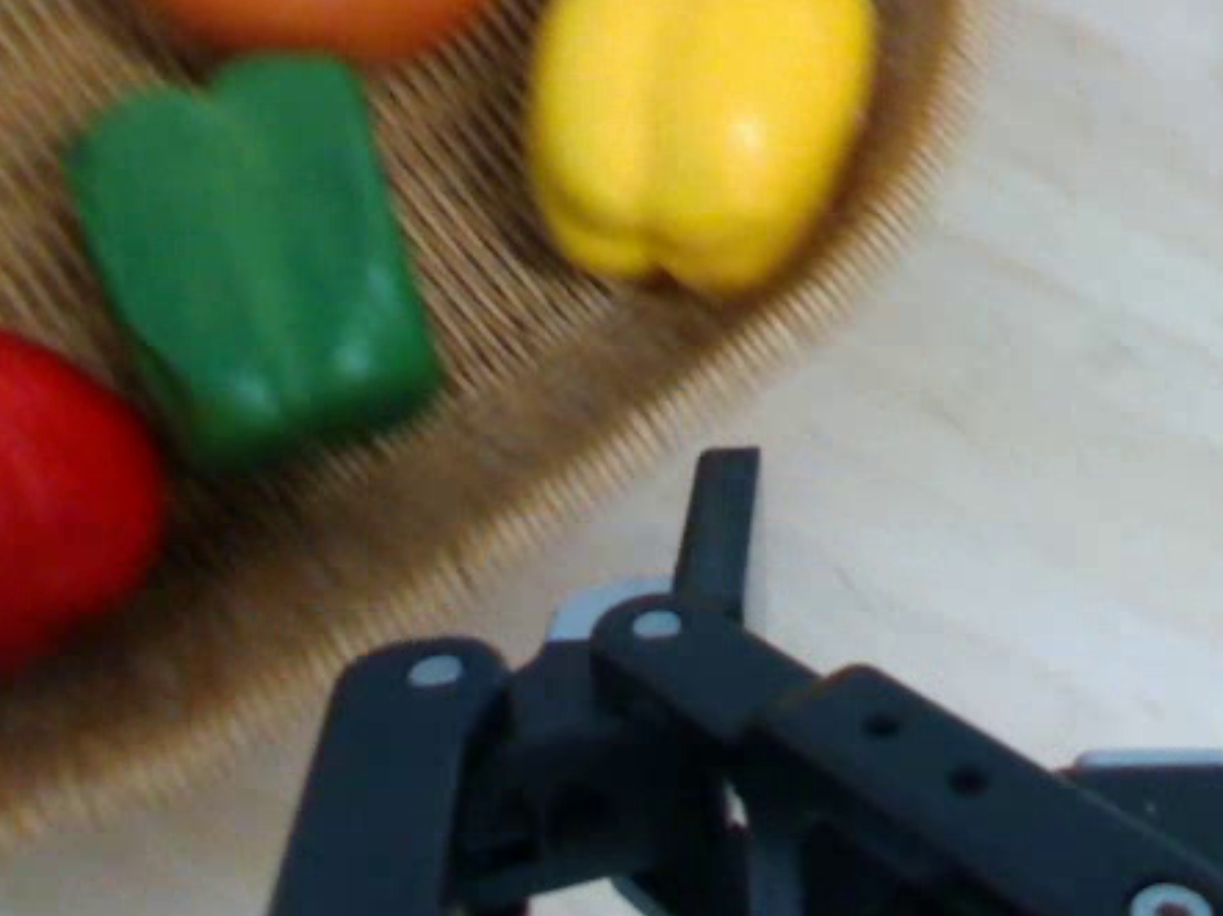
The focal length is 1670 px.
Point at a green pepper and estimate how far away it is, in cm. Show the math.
Location: (236, 217)
Edge pixels: (203, 94), (304, 442)
Apparent size = sqrt((304 - 203)**2 + (442 - 94)**2) = 362 px
True size ~ 7.4 cm
Depth = focal length * true size / apparent size = 1670 * 7.4 / 362 = 34.1 cm
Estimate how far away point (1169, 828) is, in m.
0.11
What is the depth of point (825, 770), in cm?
10.7
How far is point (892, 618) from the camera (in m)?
0.40
